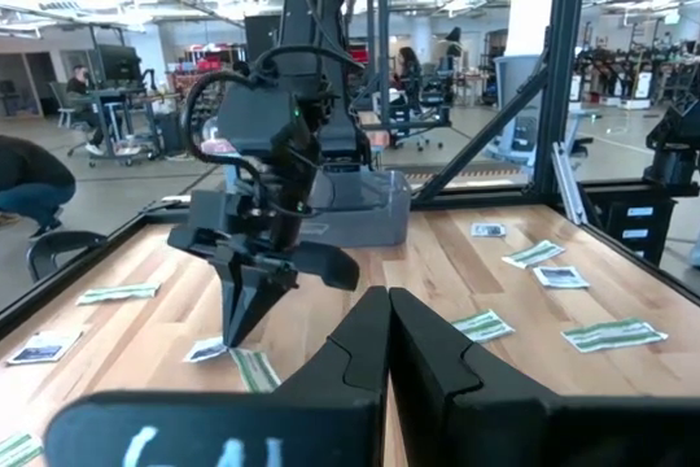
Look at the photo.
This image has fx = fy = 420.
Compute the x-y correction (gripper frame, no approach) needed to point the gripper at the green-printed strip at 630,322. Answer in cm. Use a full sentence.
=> The alignment correction needed for the green-printed strip at 630,322 in the gripper's own frame is 26.5 centimetres to the right and 16.6 centimetres down.
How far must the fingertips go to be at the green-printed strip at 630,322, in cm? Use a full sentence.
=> Right now, the green-printed strip at 630,322 is 41.2 centimetres from the gripper tips.
